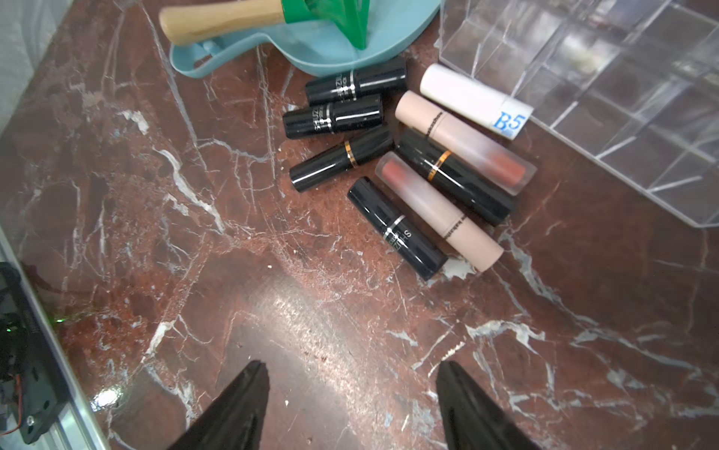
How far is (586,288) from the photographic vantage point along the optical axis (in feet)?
0.479

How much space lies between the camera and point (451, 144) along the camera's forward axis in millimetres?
159

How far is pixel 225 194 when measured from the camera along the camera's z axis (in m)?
0.228

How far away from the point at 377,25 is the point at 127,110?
11.08 inches

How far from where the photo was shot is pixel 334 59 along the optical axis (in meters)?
0.198

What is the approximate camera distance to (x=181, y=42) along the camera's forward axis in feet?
0.612

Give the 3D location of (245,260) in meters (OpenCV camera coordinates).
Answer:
(-0.090, 0.027, 0.216)

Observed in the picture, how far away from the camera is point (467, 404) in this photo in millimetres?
73

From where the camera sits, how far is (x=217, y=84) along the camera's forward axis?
242 mm

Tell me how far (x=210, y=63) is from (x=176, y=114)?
0.300ft

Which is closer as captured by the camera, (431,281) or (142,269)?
(431,281)

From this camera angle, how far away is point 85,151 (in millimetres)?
294

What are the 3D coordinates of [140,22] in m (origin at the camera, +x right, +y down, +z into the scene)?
(-0.237, -0.214, 0.284)

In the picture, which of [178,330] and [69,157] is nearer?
[178,330]

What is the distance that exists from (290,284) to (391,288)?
0.081m

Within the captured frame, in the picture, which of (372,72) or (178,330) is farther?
(178,330)

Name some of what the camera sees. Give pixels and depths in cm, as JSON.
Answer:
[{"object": "marble table", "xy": [296, 312], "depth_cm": 19.9}]

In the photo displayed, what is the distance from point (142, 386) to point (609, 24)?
43.9 cm
